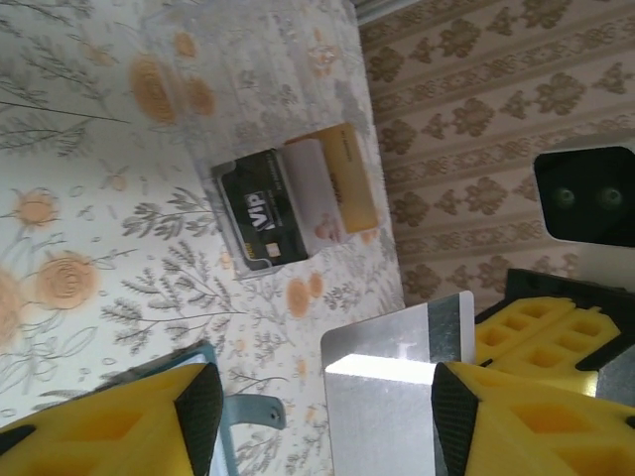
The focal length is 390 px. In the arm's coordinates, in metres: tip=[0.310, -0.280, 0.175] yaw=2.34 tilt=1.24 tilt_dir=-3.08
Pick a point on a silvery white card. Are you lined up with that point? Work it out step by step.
Silvery white card: pixel (397, 397)
Where the gripper would land if it went straight down: (3, 382)
Error right in the image ~ 0.030 m
Error up in the image ~ -0.005 m
Image right, in the arm's axes = (cos(yaw), sin(yaw)) = (cos(2.34), sin(2.34)) = (-0.696, 0.718)
Image up, in the arm's axes = (-sin(yaw), cos(yaw)) = (-0.718, -0.696)
Move = error right * image right + error up * image up = 0.030 * (-0.696, 0.718) + (-0.005) * (-0.718, -0.696) = (-0.017, 0.025) m
Target = tip + move = (0.310, -0.280) + (-0.017, 0.025) = (0.293, -0.255) m
Distance to move = sqrt((-0.017)**2 + 0.025**2) = 0.030 m
Lined up (within 0.02 m)? 0.030 >= 0.02, so no
